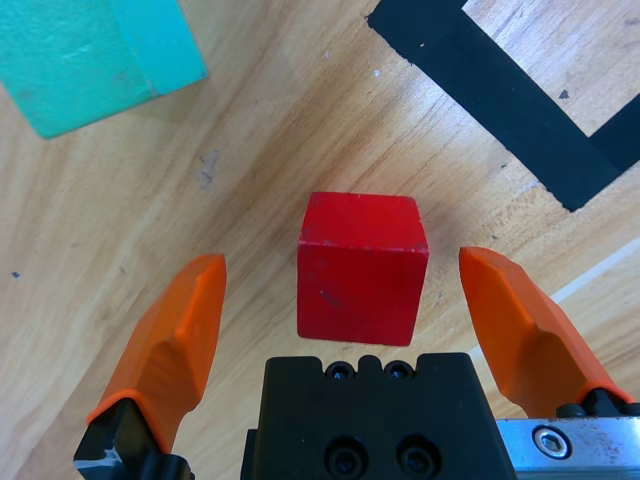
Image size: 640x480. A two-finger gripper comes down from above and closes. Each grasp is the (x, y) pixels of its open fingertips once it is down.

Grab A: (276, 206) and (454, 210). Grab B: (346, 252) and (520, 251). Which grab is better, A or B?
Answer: A

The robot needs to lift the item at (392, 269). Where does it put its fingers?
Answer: [[281, 246], [440, 256]]

